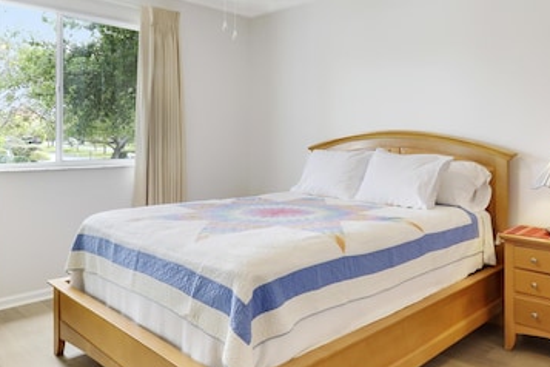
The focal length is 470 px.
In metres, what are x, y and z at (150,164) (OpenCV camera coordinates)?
(-1.10, -0.19, 4.25)

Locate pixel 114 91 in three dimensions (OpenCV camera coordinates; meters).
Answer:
(-1.41, -0.82, 4.19)

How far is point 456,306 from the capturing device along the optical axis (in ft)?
8.82

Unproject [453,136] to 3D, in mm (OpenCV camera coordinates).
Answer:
(1348, -358, 3433)

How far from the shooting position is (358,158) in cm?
363

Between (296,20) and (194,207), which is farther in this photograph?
(296,20)

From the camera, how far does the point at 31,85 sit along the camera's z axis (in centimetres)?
374

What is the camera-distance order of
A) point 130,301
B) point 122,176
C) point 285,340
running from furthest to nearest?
point 122,176 → point 130,301 → point 285,340

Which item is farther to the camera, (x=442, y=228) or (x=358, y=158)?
(x=358, y=158)

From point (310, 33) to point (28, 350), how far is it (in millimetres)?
3398

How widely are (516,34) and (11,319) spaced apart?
397 cm

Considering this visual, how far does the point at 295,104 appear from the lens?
4.69m

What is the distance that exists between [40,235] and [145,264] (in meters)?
2.02

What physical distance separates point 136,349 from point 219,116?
3051 mm

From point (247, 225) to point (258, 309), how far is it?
77 centimetres

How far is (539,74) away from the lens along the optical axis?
2949 millimetres

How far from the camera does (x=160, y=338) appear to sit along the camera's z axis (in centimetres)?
211

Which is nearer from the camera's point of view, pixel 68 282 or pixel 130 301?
pixel 130 301

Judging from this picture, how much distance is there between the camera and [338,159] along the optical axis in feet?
12.1

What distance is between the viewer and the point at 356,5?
13.2 ft

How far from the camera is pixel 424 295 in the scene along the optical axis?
2.50 meters

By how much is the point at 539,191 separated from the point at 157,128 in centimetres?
310

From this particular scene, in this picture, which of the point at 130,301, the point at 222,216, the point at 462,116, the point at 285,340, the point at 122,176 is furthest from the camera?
the point at 122,176
